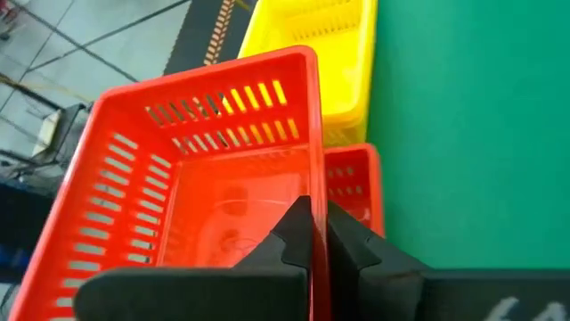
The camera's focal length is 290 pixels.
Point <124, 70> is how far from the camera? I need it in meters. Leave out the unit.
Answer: 2.46
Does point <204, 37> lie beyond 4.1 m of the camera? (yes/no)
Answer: no
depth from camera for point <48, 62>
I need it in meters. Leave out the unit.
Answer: 3.19
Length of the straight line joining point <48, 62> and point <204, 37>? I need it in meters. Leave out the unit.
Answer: 2.34
